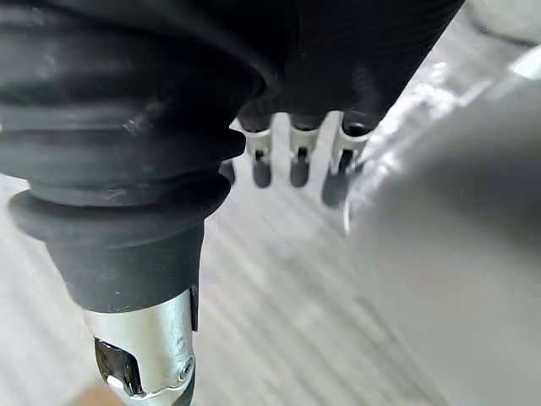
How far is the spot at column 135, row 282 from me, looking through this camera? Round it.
7 cm
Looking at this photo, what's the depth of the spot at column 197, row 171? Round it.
6 cm
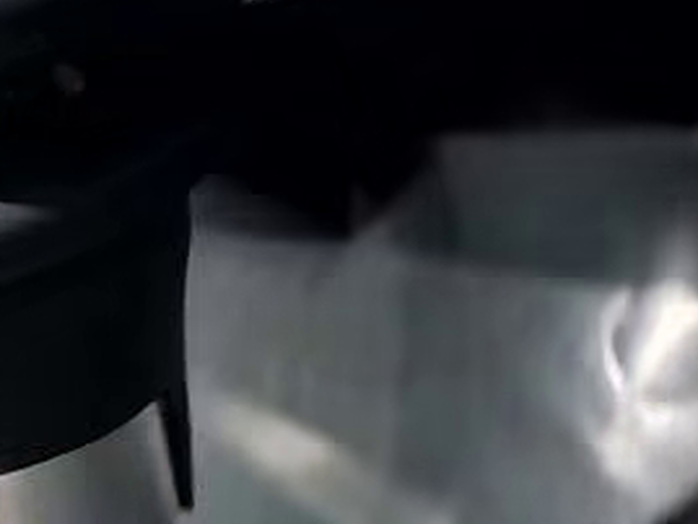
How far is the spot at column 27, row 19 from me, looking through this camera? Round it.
6 cm
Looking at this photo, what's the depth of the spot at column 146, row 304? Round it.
7 cm
